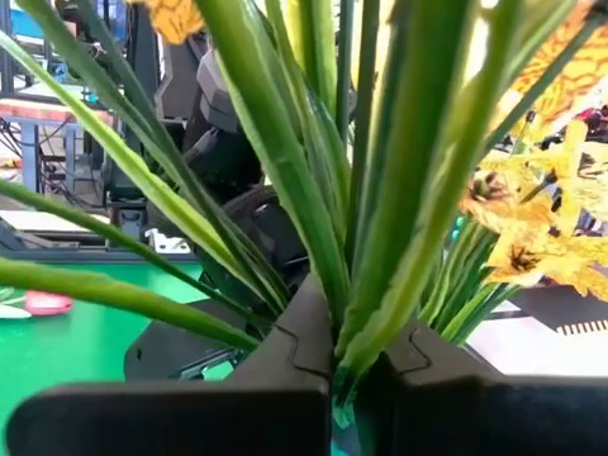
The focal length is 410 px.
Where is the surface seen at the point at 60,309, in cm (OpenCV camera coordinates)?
(-27.1, 9.1, 44.2)

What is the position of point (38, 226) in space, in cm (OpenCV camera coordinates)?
(-39.6, -0.3, 59.0)

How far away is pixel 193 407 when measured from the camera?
1.32 inches

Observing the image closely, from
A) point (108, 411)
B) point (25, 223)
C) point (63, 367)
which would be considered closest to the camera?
point (108, 411)

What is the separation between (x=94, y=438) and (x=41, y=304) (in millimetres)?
485

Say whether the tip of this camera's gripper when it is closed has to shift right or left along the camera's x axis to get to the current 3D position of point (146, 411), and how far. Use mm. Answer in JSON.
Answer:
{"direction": "left", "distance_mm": 18}

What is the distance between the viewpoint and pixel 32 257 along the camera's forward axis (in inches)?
20.83

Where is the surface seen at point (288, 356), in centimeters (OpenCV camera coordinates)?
(-0.3, 2.0, 6.3)

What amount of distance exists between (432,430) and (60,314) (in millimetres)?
492

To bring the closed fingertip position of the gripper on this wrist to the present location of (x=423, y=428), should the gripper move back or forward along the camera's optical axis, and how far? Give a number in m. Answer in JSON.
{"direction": "back", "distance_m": 0.057}

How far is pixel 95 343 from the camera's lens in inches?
16.28

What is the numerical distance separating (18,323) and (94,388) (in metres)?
0.486

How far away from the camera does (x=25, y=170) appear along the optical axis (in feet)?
5.569

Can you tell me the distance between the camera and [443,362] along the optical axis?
0.062m

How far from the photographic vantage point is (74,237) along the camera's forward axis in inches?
23.09

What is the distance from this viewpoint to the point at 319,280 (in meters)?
0.094

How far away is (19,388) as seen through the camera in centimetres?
34.4

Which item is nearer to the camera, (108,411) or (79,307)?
(108,411)

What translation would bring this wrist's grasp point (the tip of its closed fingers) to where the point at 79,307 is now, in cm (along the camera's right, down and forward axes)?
(-26.8, 7.5, 35.6)

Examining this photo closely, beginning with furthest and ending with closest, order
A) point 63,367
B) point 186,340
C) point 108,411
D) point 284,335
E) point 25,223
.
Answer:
1. point 25,223
2. point 63,367
3. point 186,340
4. point 284,335
5. point 108,411

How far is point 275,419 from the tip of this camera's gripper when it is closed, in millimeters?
76

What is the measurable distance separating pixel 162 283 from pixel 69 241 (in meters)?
0.160

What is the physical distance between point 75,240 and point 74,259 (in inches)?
1.73

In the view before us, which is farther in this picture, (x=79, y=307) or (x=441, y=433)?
(x=79, y=307)

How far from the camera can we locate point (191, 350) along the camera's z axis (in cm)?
18.2

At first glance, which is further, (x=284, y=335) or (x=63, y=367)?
(x=63, y=367)
